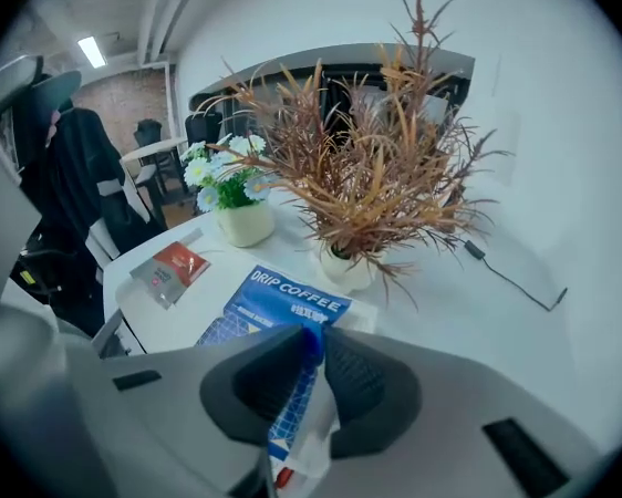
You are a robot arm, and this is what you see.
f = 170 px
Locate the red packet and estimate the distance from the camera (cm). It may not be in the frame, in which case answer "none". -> column 174, row 271, 15.2 cm
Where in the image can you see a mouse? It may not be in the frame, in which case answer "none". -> none
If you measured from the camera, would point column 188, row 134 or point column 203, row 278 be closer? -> point column 203, row 278
